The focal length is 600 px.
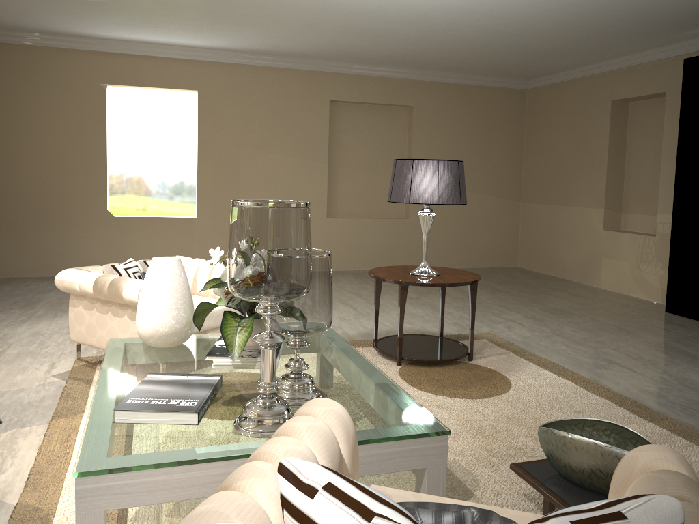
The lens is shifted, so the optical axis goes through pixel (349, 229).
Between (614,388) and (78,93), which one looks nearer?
(614,388)

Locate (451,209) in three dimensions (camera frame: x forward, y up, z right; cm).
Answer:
(740, 24, 125)

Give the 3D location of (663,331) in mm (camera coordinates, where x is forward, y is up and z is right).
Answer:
(4513, -759, 2342)

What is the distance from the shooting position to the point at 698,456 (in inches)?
93.8

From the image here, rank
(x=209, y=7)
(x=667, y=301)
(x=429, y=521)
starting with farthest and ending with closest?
1. (x=667, y=301)
2. (x=209, y=7)
3. (x=429, y=521)

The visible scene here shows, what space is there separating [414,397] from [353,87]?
4632 mm

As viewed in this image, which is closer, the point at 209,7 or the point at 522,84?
the point at 209,7

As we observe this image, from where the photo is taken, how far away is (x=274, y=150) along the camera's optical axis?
21.9 feet

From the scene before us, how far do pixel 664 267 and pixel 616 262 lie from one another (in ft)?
1.96

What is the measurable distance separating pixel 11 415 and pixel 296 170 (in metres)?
4.47

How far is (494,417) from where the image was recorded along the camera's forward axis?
272cm

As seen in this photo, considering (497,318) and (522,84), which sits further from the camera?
(522,84)

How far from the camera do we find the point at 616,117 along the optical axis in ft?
20.4

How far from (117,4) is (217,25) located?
0.87m

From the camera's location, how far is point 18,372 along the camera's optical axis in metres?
3.19

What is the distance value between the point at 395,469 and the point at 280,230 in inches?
31.2

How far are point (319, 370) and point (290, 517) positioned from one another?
4.95m

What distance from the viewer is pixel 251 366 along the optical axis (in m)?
2.37

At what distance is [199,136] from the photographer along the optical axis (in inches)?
252

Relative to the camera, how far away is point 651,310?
17.3 ft

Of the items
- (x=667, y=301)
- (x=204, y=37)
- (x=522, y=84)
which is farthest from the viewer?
(x=522, y=84)

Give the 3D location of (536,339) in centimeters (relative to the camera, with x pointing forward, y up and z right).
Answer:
(417, -76, 129)

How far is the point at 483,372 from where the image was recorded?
338 centimetres
